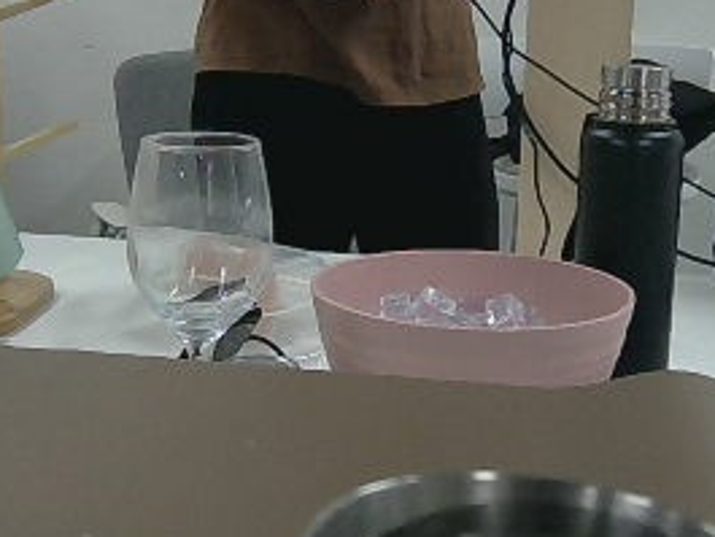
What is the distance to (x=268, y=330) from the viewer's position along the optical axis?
917 millimetres

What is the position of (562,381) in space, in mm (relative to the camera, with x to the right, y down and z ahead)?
(114, 63, 698)

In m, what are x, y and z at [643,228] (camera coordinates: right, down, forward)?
(0.191, -0.027, 0.832)

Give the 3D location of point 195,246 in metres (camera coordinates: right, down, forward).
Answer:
(-0.081, -0.011, 0.635)

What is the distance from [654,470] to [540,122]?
68.2cm

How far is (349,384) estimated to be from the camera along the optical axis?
558 millimetres

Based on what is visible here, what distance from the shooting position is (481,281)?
85.0 centimetres

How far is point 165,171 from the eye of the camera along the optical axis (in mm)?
636

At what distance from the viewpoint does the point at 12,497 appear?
436 mm

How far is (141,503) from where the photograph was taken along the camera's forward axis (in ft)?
1.43

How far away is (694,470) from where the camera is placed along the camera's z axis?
18.41 inches

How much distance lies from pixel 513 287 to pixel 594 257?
0.202 ft

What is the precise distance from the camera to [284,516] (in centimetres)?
42.5

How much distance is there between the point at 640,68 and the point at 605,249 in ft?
0.41

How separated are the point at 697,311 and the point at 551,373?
450 mm

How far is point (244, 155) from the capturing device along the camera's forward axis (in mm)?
649

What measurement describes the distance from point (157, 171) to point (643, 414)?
27.3 cm
